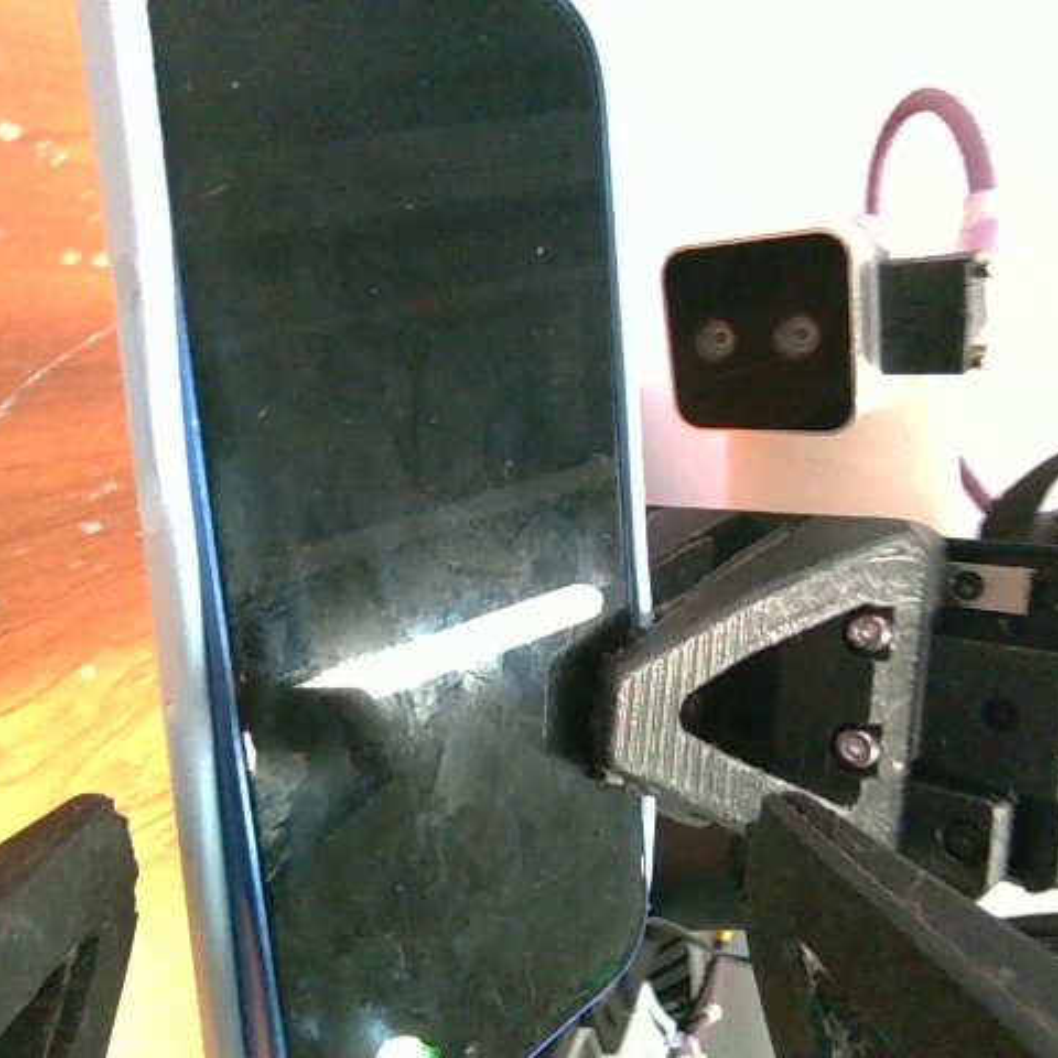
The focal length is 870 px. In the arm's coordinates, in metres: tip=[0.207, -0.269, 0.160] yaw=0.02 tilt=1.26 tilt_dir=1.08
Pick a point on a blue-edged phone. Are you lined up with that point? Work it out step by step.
Blue-edged phone: at (358, 199)
Spot straight below the gripper: (372, 856)
Offset right in the picture: about -0.035 m
Offset up in the picture: about 0.063 m
Picture right, in the arm's axes = (cos(yaw), sin(yaw)) = (cos(0.02), sin(0.02)) = (1.000, 0.020)
Picture up, in the arm's axes = (-sin(yaw), cos(yaw)) = (-0.020, 1.000)
Move = offset right * picture right + offset up * picture up = -0.035 * (1.000, 0.020) + 0.063 * (-0.020, 1.000) = (-0.036, 0.062) m
Target = tip + move = (0.207, -0.269) + (-0.036, 0.062) = (0.171, -0.207) m
Distance to move = sqrt((-0.036)^2 + 0.062^2) = 0.072 m
Lined up (within 0.02 m)? 0.072 >= 0.02, so no
